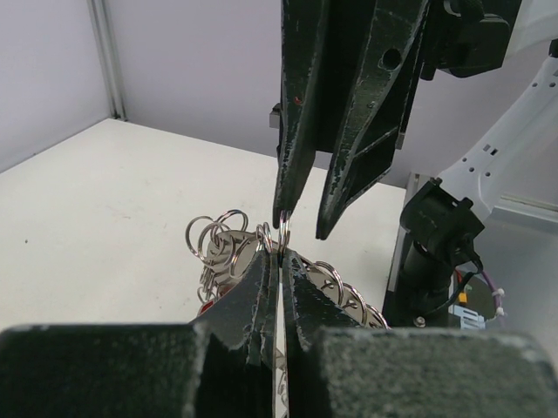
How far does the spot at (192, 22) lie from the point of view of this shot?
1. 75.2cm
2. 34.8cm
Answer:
1.
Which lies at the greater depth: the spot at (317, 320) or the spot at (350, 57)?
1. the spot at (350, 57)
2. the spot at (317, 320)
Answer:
1.
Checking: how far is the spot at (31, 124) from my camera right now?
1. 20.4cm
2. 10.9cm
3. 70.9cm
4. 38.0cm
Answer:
3.
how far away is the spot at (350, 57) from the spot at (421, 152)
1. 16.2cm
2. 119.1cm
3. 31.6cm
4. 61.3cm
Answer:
4.
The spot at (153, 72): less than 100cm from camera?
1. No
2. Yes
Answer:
2.
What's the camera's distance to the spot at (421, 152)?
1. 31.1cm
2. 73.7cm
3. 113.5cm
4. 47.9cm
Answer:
2.
